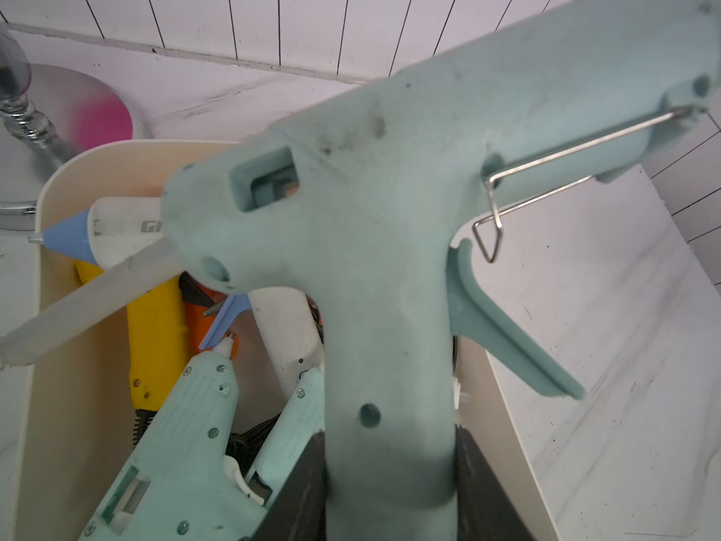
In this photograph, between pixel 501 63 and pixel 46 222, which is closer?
pixel 501 63

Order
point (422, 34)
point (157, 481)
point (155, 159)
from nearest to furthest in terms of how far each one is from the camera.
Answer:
point (157, 481)
point (155, 159)
point (422, 34)

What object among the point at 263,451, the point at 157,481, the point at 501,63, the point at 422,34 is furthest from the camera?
the point at 422,34

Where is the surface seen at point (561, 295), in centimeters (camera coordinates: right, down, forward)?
(24.4, 2.9, 34.8)

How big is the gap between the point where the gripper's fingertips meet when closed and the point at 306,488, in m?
0.031

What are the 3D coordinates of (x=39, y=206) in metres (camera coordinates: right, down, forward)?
(-0.179, -0.033, 0.184)

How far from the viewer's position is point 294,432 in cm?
17.7

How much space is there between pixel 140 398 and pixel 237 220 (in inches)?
6.67

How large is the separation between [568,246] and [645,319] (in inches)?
5.20

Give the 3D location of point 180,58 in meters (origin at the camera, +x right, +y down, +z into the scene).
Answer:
(-0.195, -0.216, 0.346)

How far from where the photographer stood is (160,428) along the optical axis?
0.162 m

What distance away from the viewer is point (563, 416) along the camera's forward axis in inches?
11.38

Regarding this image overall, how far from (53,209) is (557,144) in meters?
0.255

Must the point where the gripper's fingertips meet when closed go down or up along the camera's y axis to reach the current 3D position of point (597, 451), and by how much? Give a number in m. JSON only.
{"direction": "down", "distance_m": 0.118}

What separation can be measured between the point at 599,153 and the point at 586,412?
337mm

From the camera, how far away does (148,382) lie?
18.8 cm

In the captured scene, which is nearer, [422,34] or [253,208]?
[253,208]

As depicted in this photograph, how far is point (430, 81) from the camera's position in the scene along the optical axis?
0.211 ft

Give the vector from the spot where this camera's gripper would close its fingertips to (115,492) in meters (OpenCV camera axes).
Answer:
(-0.126, 0.050, 0.062)

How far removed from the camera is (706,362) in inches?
14.41

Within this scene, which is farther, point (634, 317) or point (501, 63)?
point (634, 317)

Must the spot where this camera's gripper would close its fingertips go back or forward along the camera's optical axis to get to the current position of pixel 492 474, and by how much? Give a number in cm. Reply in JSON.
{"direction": "back", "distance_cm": 2.5}

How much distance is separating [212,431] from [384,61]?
0.436 meters

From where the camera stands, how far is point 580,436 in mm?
285

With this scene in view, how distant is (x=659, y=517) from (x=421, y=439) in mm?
395

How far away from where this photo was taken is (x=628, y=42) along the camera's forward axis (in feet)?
0.185

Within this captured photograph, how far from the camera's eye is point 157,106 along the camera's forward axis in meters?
0.314
